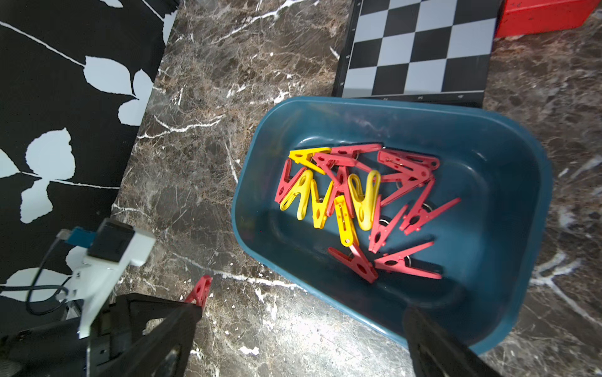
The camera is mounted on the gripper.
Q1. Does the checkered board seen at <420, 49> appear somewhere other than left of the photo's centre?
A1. yes

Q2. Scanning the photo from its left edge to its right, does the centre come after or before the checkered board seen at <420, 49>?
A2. before

